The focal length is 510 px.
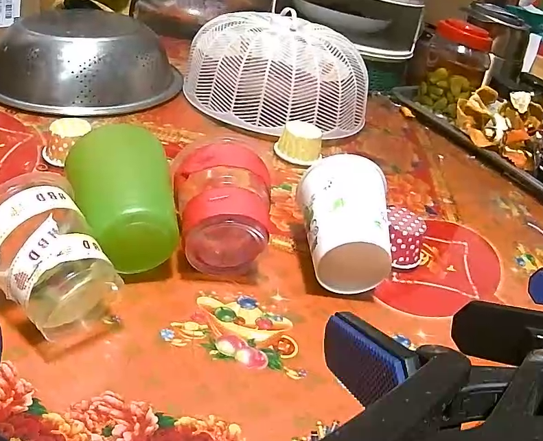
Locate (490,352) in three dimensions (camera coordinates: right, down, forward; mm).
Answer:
(75, 44, 157)

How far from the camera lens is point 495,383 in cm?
9.5

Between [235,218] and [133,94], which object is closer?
[235,218]

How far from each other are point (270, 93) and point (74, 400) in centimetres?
36.6

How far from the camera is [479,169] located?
60.2 centimetres

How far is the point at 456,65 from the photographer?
647 mm

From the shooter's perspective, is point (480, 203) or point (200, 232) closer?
point (200, 232)

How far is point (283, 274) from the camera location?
1.191 ft

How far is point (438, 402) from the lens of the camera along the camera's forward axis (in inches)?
3.27

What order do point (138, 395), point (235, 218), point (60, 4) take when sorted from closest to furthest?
point (138, 395) < point (235, 218) < point (60, 4)

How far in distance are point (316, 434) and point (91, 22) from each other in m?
0.52

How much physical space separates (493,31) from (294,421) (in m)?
0.63

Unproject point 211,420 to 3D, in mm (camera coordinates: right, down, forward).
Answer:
(-28, 105, 253)

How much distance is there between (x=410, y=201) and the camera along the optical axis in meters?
0.49

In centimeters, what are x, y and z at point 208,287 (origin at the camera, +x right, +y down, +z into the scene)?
(-4.1, 4.4, 33.5)

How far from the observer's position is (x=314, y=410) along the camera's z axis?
273 mm

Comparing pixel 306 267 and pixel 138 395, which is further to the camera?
pixel 306 267

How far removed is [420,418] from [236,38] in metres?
0.51

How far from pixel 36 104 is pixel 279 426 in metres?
0.41

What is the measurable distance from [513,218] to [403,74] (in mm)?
319

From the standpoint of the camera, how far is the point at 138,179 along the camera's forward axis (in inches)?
12.14

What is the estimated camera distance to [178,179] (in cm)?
34.3

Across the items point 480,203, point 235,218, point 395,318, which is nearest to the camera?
point 235,218
